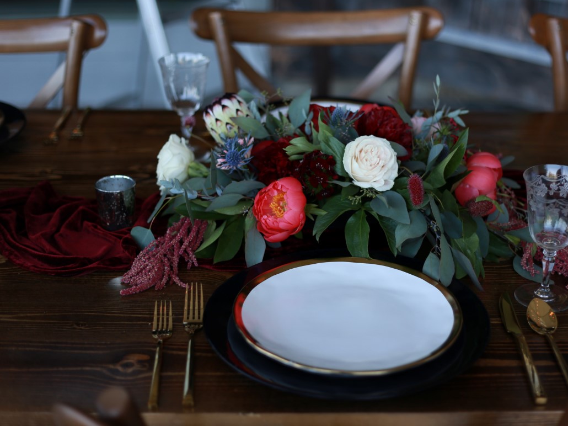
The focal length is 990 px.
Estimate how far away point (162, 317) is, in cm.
121.3
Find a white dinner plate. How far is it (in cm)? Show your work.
Pixel: (347, 317)
Opposite edges: (234, 310), (460, 320)
Size in the image = √((460 - 234)² + (320 - 310)²) = 226 px
True size ≈ 26.8 cm
Distance = focal length × true size / size in the image = 990 × 26.8 / 226 = 117.4 cm
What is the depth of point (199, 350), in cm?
115.2
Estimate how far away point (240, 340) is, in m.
1.124
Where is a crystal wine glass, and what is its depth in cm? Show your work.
Pixel: (553, 223)
Opposite edges: (544, 300), (561, 165)
Size in the image = √((561 - 544)² + (300 - 165)²) = 136 px
True size ≈ 16.9 cm
Distance = focal length × true size / size in the image = 990 × 16.9 / 136 = 123.0 cm
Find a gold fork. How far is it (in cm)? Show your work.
Pixel: (191, 329)
Opposite edges: (186, 406), (196, 282)
Size in the image = √((196 - 186)² + (406 - 282)²) = 124 px
True size ≈ 15.2 cm
Distance = focal length × true size / size in the image = 990 × 15.2 / 124 = 121.4 cm
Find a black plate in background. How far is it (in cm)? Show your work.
Pixel: (330, 383)
Opposite edges: (207, 335), (481, 353)
Size in the image = √((481 - 207)² + (353 - 335)²) = 275 px
True size ≈ 30.5 cm
Distance = focal length × true size / size in the image = 990 × 30.5 / 275 = 109.8 cm
